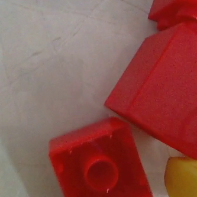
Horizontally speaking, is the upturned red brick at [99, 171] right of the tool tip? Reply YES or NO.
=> YES.
